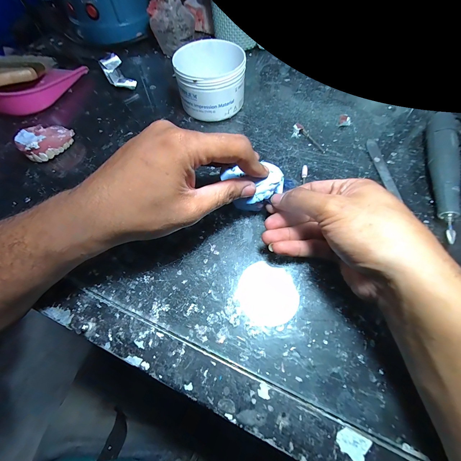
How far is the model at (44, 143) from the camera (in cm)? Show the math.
Edges: (16, 147), (75, 134)
Actual span ≈ 7.6 cm
Span in the image = sqrt((75 - 16)^2 + (147 - 134)^2) = 60 px
Focal length ≈ 220 px
Depth = focal length * actual span / span in the image = 220 * 7.6 / 60 = 27.9 cm
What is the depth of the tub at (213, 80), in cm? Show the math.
Edges: (209, 38), (209, 122)
Actual span ≈ 11.2 cm
Span in the image = 122 - 38 = 84 px
Depth = focal length * actual span / span in the image = 220 * 11.2 / 84 = 29.3 cm
